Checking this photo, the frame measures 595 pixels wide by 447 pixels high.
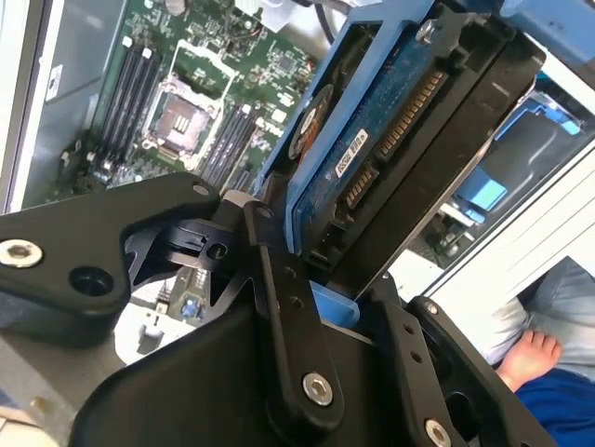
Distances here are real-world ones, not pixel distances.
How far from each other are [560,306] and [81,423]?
1227 mm

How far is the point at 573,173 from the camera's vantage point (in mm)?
313

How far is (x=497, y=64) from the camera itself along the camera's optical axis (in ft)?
0.28

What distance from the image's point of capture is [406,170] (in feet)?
0.32

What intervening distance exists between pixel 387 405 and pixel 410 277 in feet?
1.07

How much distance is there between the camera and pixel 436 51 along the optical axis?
9.2 centimetres

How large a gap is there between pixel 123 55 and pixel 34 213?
403mm

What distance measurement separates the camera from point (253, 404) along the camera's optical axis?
0.215 ft

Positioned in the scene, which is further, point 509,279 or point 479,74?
point 509,279

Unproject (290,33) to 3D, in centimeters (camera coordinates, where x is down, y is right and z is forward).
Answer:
(-20.5, -0.6, 39.9)

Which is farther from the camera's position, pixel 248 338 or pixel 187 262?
pixel 187 262

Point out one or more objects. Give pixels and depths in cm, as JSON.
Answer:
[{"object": "disk", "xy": [371, 149], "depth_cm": 10.2}]

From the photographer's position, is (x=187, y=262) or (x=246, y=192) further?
(x=246, y=192)

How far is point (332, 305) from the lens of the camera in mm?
108

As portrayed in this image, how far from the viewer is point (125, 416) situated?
0.178 feet

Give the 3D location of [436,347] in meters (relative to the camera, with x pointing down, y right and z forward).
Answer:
(0.037, 0.042, 0.109)

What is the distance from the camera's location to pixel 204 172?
1.582 ft

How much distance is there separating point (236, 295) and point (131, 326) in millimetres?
671
